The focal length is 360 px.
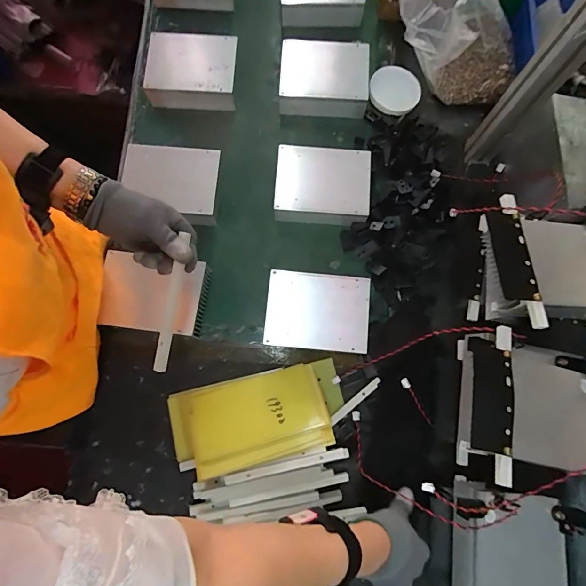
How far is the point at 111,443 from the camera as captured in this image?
58.1cm

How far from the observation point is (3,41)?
113.5 cm

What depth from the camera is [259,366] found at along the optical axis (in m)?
0.603

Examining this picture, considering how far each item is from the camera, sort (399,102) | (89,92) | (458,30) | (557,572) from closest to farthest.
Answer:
1. (557,572)
2. (458,30)
3. (399,102)
4. (89,92)

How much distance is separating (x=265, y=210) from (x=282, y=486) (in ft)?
1.503

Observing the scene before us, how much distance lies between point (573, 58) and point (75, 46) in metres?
1.431

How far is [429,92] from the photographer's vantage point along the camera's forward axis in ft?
2.403

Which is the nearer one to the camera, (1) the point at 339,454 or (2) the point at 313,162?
(1) the point at 339,454

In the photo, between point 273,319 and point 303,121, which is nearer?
point 273,319

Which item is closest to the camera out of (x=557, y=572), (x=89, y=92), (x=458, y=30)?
(x=557, y=572)

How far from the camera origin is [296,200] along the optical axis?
62.3cm

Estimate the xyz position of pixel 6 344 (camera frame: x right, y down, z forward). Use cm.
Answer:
(-20.4, 3.6, 25.9)

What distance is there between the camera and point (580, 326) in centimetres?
51.1

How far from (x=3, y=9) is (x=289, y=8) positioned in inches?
39.54

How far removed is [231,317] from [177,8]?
67.6 cm

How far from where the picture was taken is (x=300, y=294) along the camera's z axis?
1.906ft

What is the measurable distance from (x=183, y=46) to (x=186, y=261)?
1.693 ft

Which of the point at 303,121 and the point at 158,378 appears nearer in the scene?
the point at 158,378

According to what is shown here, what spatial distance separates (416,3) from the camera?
0.602 m

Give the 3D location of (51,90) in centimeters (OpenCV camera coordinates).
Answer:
(-79.4, -66.5, 119.3)

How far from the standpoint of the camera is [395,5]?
74.7 centimetres

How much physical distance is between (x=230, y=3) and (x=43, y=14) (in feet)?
3.146

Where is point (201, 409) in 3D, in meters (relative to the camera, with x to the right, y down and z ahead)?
(-0.145, 0.184, 0.574)
